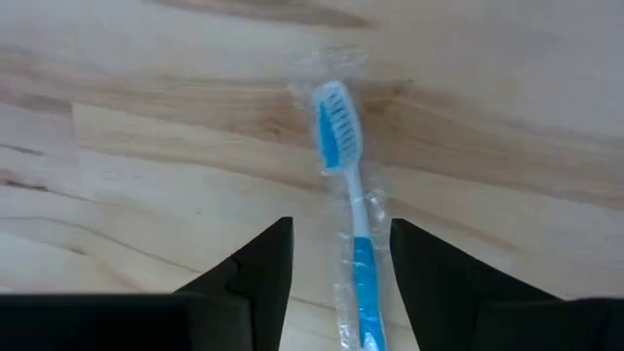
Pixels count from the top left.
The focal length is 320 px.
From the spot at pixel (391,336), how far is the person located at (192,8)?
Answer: not in this picture
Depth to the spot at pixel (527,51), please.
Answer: about 10.8 centimeters
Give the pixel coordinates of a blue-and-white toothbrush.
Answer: (336,136)
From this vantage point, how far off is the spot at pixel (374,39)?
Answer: about 11.6 centimeters
